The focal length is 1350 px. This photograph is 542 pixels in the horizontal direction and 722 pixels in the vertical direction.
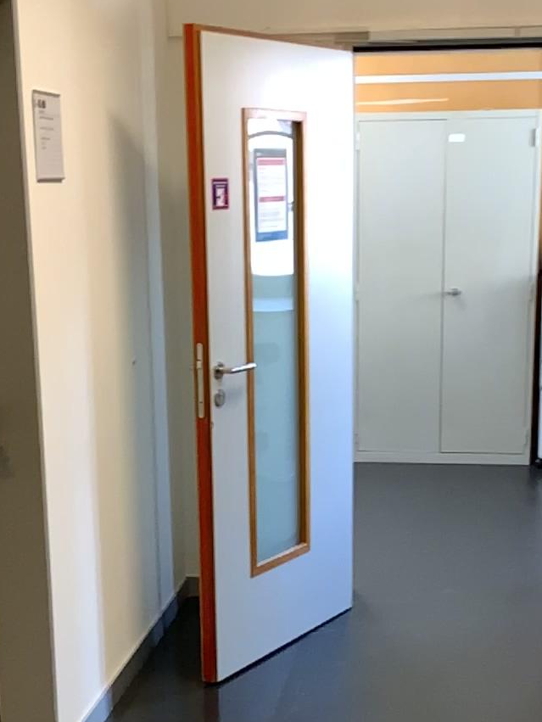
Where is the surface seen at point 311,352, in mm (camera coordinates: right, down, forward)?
(141, -26, 4735)

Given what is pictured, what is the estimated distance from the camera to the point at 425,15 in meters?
4.73

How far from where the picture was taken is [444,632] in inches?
185

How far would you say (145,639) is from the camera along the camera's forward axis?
4.70 m

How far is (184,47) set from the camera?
468 cm

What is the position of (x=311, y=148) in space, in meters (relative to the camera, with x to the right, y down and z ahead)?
(0.14, -0.71, 4.65)

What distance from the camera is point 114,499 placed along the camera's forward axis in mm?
4592

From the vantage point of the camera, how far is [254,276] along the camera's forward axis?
4.34m

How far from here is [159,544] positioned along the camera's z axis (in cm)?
483

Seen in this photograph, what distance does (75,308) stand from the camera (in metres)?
3.80

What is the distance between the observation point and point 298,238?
15.2ft
